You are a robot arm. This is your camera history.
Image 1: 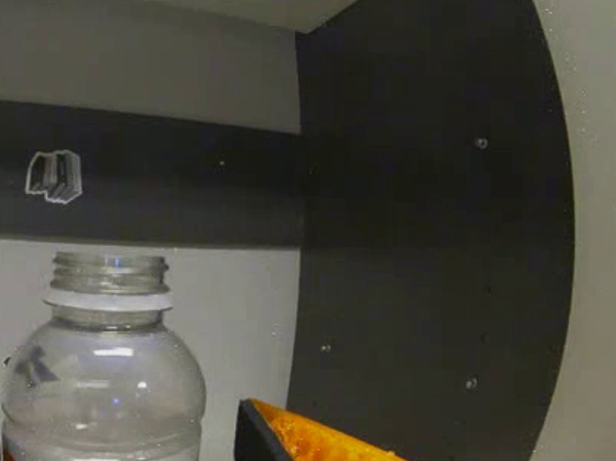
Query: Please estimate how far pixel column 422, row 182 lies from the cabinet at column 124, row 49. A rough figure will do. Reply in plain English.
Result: Straight line: 10 inches.
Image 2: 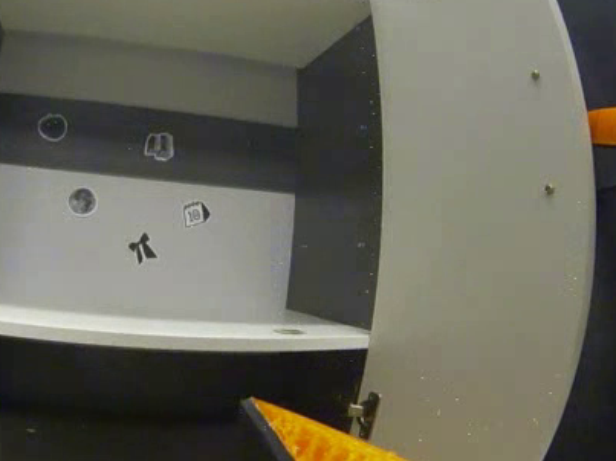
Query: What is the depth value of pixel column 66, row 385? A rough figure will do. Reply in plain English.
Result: It's about 24 inches away.
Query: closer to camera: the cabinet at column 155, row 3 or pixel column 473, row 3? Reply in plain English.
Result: The closer one is pixel column 473, row 3.
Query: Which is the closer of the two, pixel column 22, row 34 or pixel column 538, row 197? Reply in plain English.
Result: Pixel column 538, row 197, by the look of it.
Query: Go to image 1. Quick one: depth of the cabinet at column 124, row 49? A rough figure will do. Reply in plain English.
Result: It's 13 inches away.
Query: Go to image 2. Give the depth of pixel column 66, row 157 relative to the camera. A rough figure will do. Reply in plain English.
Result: Roughly 24 inches.
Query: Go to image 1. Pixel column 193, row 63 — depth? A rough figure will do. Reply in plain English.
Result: Somewhere near 15 inches.
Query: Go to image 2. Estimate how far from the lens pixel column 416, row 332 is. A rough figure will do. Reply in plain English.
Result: Roughly 18 inches from the viewpoint.
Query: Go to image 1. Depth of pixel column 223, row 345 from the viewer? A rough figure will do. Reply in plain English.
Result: It's about 15 inches away.
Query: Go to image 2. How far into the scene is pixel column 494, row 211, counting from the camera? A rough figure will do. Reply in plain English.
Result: Its depth is about 15 inches.
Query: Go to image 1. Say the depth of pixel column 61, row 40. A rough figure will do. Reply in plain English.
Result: Roughly 12 inches from the viewpoint.
